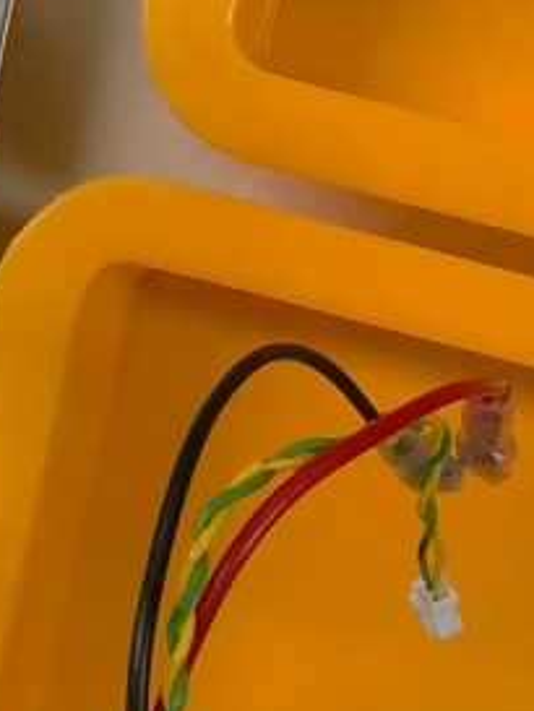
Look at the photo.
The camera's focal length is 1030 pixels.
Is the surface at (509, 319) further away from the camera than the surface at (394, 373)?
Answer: no
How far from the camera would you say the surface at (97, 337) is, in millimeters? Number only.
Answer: 199
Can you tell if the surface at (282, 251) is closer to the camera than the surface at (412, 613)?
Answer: yes
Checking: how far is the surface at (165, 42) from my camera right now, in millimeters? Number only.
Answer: 174
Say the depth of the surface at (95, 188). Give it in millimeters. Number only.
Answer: 178
